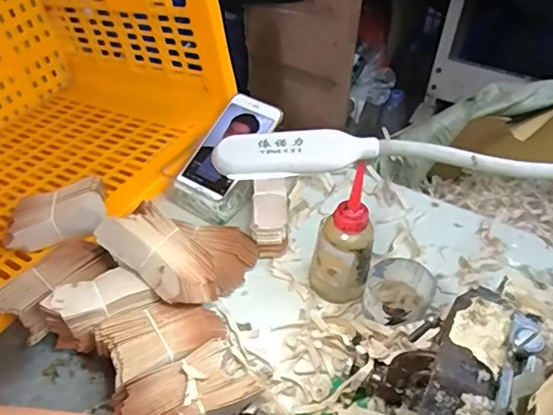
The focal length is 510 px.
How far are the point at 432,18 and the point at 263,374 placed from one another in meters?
2.036

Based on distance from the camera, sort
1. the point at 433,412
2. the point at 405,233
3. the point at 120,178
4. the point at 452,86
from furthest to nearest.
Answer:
1. the point at 452,86
2. the point at 120,178
3. the point at 405,233
4. the point at 433,412

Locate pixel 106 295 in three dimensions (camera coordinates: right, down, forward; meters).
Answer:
(-0.172, 0.089, 0.507)

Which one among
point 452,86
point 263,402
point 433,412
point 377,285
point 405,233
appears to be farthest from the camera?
point 452,86

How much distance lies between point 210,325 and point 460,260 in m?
0.307

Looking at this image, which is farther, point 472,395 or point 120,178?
point 120,178

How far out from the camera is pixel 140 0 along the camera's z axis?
2.362 feet

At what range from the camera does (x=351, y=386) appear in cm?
47.8

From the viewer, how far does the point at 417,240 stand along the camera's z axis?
0.632m

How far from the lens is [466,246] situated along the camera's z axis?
62.5cm

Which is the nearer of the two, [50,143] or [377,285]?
[377,285]

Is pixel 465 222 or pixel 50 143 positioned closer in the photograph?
pixel 465 222

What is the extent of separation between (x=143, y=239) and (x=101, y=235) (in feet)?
0.153

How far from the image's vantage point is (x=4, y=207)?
2.219 ft

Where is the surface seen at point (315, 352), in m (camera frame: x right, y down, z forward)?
(0.040, 0.149, 0.521)

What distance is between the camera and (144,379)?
18.02 inches

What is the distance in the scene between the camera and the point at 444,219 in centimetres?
65.5

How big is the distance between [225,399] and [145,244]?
0.538 ft

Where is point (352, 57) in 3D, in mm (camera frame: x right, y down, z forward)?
(242, -478, 1697)

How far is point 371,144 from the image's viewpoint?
0.275 meters

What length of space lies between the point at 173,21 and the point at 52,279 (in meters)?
0.392

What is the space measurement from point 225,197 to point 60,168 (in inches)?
10.66

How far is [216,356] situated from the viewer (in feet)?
1.552
